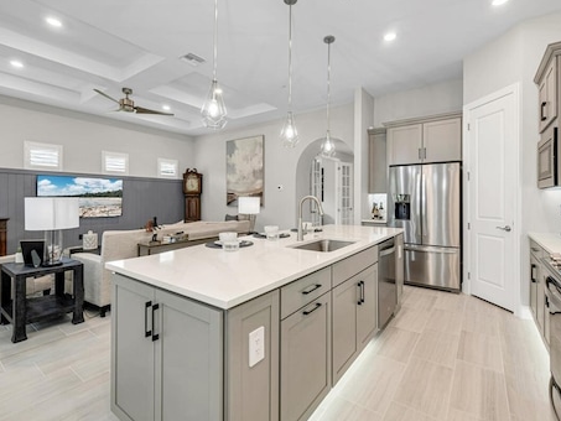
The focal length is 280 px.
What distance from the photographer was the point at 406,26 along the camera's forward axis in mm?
2994

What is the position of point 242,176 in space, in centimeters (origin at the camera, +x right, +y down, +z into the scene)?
(-98, -91, 723)

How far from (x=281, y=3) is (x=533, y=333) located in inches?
156

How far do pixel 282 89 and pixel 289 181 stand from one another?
213cm

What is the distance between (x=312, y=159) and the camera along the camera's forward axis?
22.3 ft

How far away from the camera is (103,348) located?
249cm

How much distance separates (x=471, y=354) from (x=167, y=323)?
2405 mm

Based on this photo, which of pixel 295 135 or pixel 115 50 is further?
pixel 115 50

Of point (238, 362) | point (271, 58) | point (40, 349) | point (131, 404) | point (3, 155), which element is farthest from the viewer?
point (3, 155)

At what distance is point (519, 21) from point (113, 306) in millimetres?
4481

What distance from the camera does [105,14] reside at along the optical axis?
2.85 meters

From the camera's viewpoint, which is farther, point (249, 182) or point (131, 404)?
point (249, 182)

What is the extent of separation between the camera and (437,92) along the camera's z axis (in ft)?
14.8

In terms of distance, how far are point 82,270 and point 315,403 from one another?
106 inches

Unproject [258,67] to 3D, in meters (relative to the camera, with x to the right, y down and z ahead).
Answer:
(-0.32, -2.14, 4.07)

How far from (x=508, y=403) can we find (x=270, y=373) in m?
1.64

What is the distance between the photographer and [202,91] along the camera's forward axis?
553 centimetres

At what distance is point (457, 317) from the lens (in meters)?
2.97

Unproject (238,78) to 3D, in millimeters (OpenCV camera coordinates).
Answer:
(-682, -2178, 4500)

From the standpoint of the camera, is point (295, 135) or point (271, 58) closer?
point (295, 135)

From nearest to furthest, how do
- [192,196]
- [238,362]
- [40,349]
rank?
[238,362]
[40,349]
[192,196]

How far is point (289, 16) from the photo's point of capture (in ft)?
9.39

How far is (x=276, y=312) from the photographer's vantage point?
1263mm
